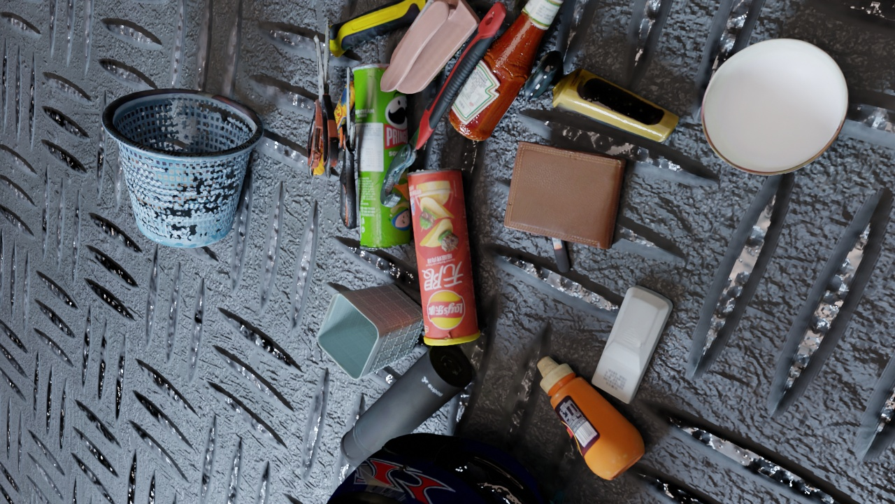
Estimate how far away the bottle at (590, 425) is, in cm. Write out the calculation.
Opposite edges: (540, 358), (628, 468)
Physical span parallel to the image plane ~ 15.8 cm
Span in the image = sqrt((628 - 540)**2 + (468 - 358)**2) = 141 px
Focal length ~ 640 px
Distance from the camera = focal length * physical span / span in the image = 640 * 15.8 / 141 = 71.7 cm
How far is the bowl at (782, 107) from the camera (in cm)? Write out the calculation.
Opposite edges: (701, 106), (847, 106)
Physical span parallel to the image plane ~ 12.9 cm
Span in the image = 847 - 701 = 146 px
Distance from the camera = focal length * physical span / span in the image = 640 * 12.9 / 146 = 56.5 cm
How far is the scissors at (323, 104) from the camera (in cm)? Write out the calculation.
Opposite edges: (327, 25), (326, 174)
Physical span parallel to the image plane ~ 20.5 cm
Span in the image = sqrt((327 - 326)**2 + (174 - 25)**2) = 149 px
Distance from the camera = focal length * physical span / span in the image = 640 * 20.5 / 149 = 88.1 cm
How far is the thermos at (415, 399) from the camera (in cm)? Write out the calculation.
Opposite edges: (348, 464), (463, 352)
Physical span parallel to the image plane ~ 22.0 cm
Span in the image = sqrt((463 - 348)**2 + (464 - 352)**2) = 161 px
Distance from the camera = focal length * physical span / span in the image = 640 * 22.0 / 161 = 87.5 cm
